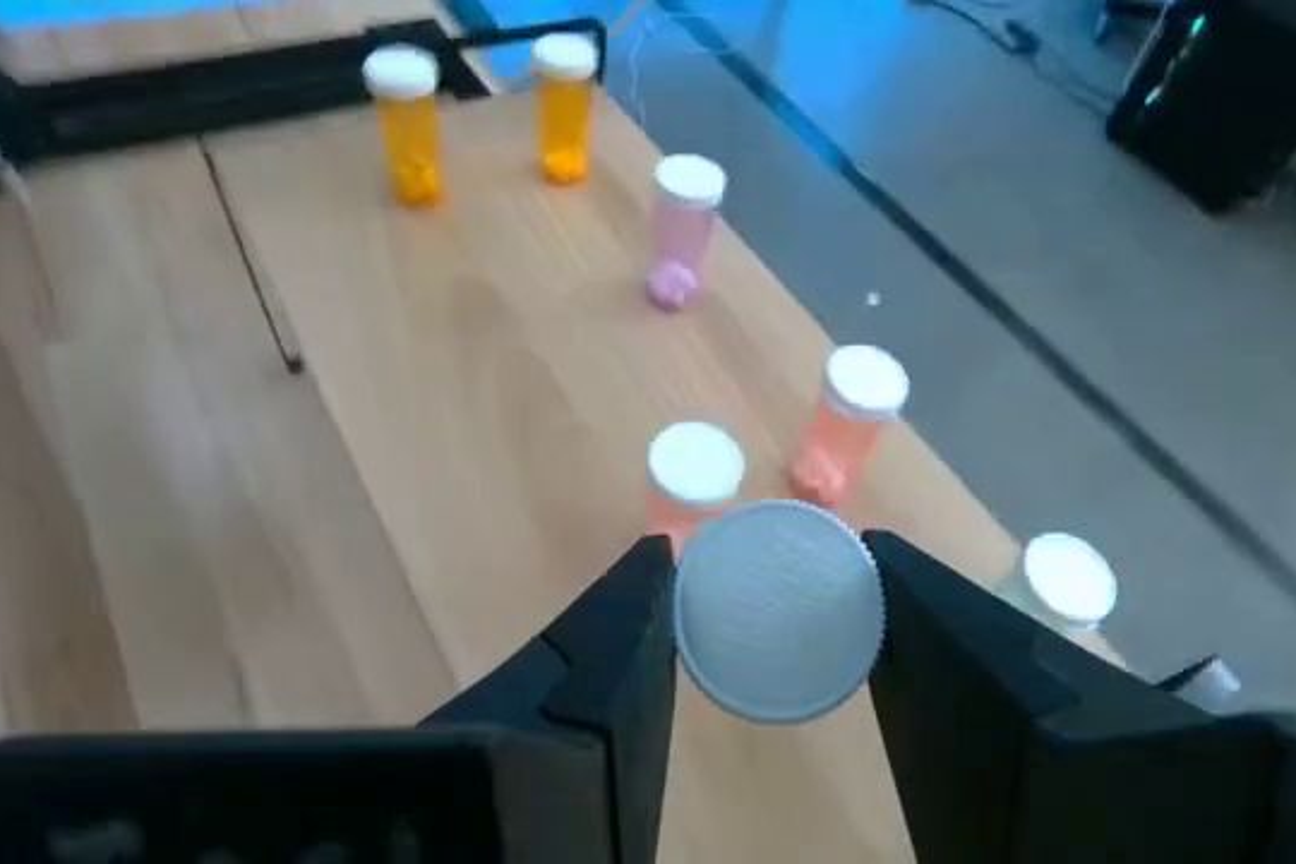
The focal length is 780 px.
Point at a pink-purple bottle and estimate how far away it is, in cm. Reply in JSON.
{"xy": [692, 178], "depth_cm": 28.9}
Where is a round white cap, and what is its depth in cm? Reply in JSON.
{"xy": [776, 586], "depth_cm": 9.0}
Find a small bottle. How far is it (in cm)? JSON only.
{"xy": [862, 399], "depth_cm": 23.9}
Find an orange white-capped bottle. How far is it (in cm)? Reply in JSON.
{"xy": [565, 49], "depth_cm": 33.3}
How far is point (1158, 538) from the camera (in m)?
1.540
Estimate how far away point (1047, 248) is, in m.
2.056
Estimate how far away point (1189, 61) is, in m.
2.206
